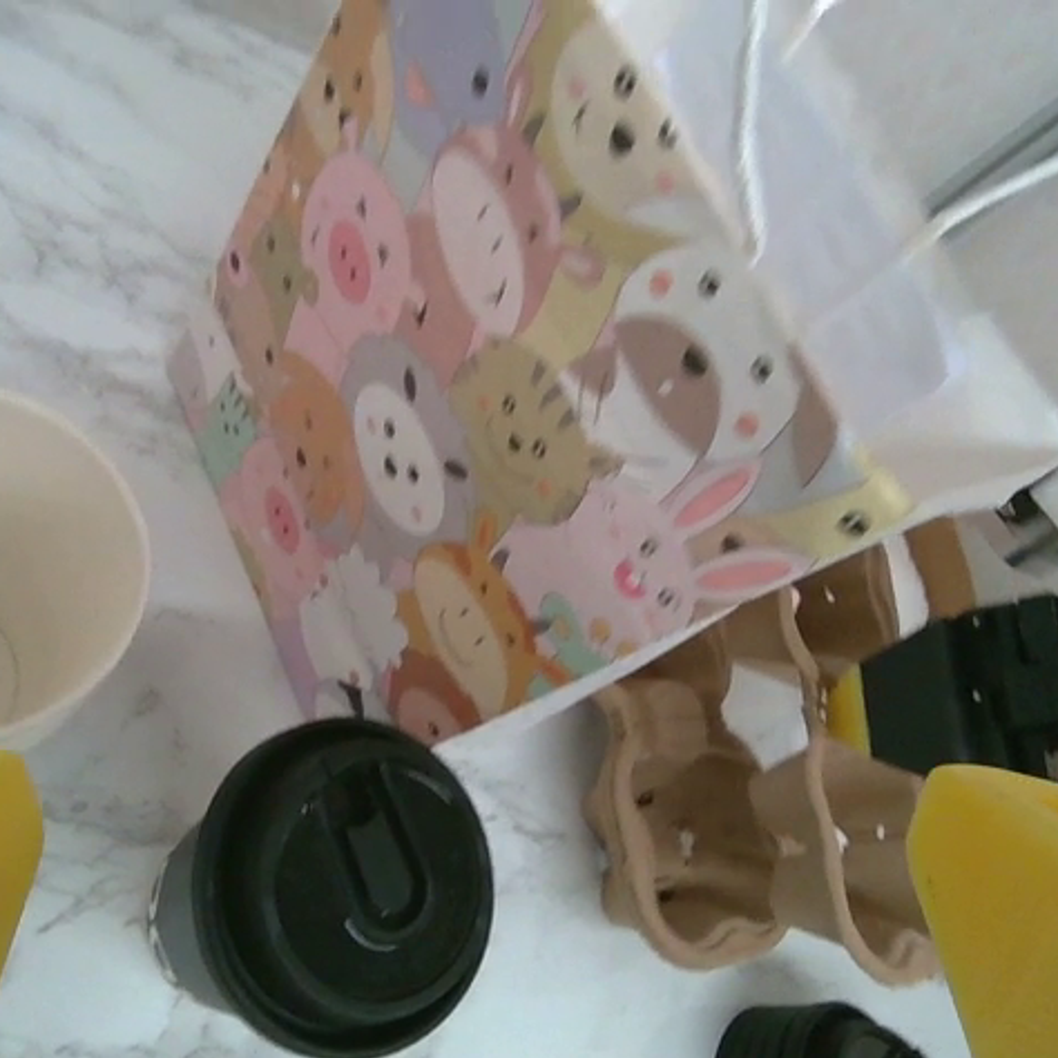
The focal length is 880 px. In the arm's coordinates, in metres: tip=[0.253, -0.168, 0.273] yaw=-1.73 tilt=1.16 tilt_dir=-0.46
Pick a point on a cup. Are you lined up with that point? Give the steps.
Cup: at (320, 914)
Going straight down, the gripper lands at: (35, 967)
Offset right in the image ~ 0.044 m
Offset up in the image ~ 0.007 m
Image right, in the arm's axes = (cos(yaw), sin(yaw)) = (cos(-1.73), sin(-1.73)) = (-0.159, -0.987)
Image up, in the arm's axes = (-sin(yaw), cos(yaw)) = (0.987, -0.159)
Move = offset right * image right + offset up * image up = 0.044 * (-0.159, -0.987) + 0.007 * (0.987, -0.159) = (0.000, -0.045) m
New position = tip + move = (0.253, -0.168) + (0.000, -0.045) = (0.253, -0.213) m
Distance to move = sqrt(0.000**2 + (-0.045)**2) = 0.045 m
Lined up (within 0.02 m)? 0.045 >= 0.02, so no
